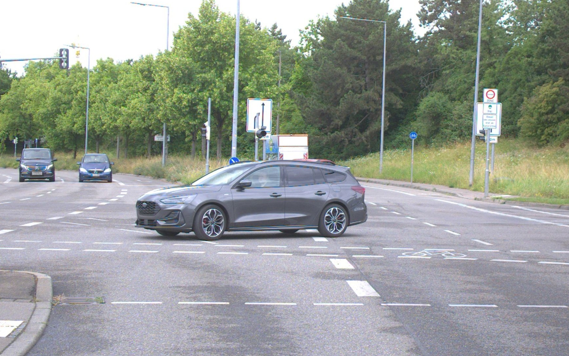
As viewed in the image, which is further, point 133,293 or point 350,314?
point 133,293

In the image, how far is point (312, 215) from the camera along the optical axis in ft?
69.5

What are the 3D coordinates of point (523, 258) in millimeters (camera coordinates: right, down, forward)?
(3699, 1238, 17441)

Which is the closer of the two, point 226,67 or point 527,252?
point 527,252

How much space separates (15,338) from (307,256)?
852 centimetres

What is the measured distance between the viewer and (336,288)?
42.5 feet

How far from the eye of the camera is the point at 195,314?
10745 millimetres

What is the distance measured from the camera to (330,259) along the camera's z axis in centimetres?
1663

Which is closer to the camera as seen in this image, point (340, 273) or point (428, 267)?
point (340, 273)

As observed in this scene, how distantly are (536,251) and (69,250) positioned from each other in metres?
7.71

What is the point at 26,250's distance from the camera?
17664 mm

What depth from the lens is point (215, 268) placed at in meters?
15.2

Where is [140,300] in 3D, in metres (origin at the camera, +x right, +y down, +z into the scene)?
(-1.49, 1.26, 11.69)

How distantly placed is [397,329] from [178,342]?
204 centimetres

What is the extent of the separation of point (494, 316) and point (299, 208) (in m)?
10.3

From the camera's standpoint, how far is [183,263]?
1555 centimetres

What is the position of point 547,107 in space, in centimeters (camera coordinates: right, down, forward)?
(1699, -448, 7280)

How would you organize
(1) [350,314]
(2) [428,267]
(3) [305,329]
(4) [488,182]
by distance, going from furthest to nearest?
1. (4) [488,182]
2. (2) [428,267]
3. (1) [350,314]
4. (3) [305,329]

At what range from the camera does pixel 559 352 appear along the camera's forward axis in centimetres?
893

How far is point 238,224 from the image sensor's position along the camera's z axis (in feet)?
66.9

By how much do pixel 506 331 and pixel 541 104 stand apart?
215 ft

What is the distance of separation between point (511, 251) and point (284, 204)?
4327mm

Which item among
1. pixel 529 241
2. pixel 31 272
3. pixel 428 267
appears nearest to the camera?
pixel 31 272
